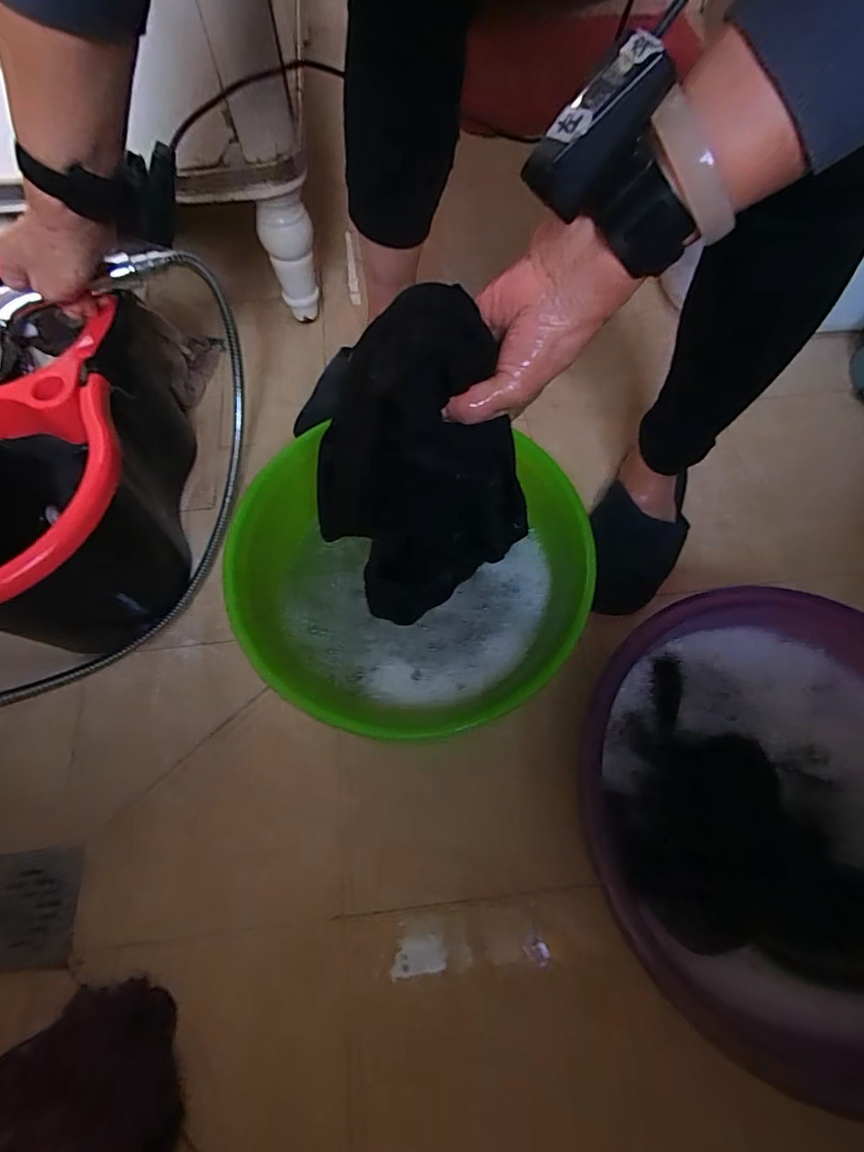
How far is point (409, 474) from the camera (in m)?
0.295
